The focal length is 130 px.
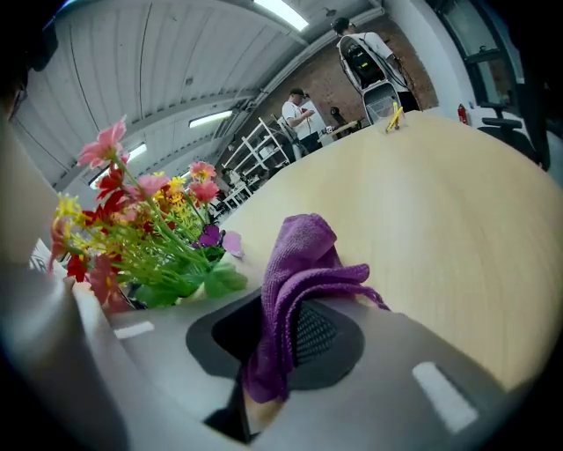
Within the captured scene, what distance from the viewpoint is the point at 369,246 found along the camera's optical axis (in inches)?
5.29

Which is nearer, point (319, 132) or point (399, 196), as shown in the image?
point (399, 196)

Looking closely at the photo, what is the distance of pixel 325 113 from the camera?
2.607 m

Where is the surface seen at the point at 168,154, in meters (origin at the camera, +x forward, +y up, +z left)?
(3.077, 2.092, 3.352)

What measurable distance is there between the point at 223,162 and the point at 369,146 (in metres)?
5.444

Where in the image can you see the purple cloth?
(299, 263)

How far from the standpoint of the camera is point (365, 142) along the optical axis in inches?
15.87

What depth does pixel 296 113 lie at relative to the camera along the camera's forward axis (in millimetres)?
1570

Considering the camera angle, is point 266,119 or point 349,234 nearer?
point 349,234

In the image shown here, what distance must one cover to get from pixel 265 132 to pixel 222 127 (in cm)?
153.0

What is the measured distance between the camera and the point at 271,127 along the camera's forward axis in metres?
3.665

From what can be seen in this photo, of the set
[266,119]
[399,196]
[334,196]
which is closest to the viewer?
[399,196]

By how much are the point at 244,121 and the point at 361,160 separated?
5.182 metres

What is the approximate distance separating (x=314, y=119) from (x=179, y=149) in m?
4.046

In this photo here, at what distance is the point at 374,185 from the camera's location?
0.675 ft

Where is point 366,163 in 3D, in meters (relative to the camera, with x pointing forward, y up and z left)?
(0.282, 0.151, -0.218)

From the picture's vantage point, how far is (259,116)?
3600mm

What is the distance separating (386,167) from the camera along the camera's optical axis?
217 millimetres
